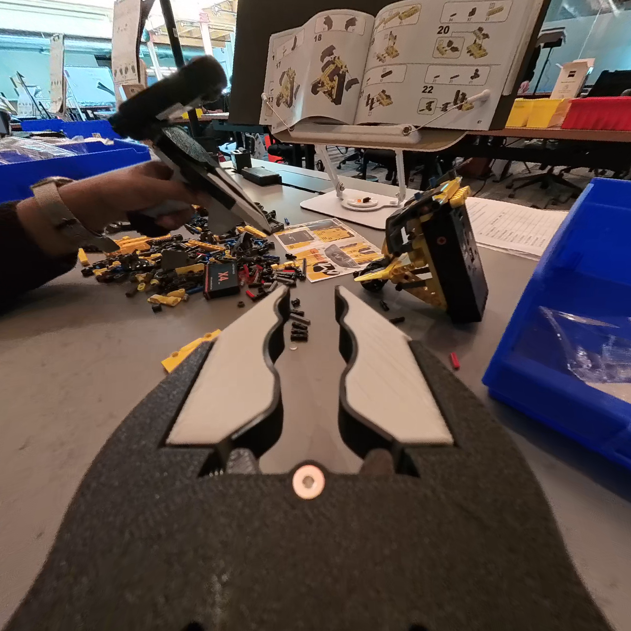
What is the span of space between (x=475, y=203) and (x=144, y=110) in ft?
1.837

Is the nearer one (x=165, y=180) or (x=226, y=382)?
(x=226, y=382)

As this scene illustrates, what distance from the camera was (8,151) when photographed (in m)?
0.542

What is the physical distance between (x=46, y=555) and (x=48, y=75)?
263.43 inches

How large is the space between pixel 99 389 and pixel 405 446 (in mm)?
249

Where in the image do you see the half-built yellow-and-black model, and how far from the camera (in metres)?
[440, 252], 0.229 metres

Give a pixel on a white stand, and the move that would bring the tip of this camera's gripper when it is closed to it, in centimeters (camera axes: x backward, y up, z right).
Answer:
(344, 204), offset (-38.0, 20.8, 5.9)

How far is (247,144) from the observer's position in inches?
32.86

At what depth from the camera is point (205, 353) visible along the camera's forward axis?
90 mm

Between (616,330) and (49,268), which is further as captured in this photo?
(49,268)

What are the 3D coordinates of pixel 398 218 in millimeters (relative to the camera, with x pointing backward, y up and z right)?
(-203, 74, 63)

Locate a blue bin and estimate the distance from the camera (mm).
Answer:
[563, 341], 232 mm

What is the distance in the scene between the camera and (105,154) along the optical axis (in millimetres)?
518

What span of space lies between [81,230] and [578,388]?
0.452 m

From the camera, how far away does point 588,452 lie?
0.169 m

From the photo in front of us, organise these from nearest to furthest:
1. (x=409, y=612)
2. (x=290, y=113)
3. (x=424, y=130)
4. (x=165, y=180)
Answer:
(x=409, y=612) → (x=165, y=180) → (x=424, y=130) → (x=290, y=113)

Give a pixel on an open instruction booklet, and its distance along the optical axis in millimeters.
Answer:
(385, 64), 346 millimeters

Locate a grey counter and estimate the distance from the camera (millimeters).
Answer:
(85, 368), 231 millimeters

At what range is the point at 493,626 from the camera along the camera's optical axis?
0.121 feet

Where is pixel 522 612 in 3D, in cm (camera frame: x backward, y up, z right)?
(-3.8, -4.3, 3.0)

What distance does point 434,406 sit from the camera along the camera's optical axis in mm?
72

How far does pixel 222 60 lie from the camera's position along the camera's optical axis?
15.609 ft
